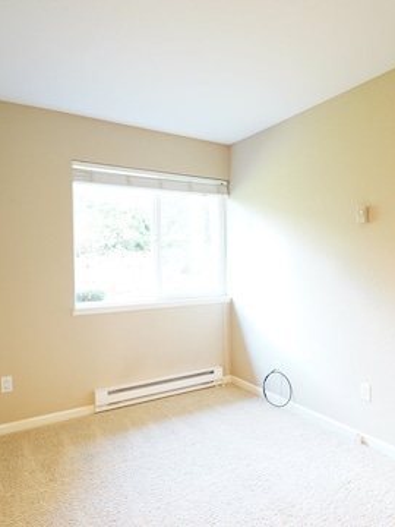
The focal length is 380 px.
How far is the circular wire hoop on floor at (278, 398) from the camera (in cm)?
331.1
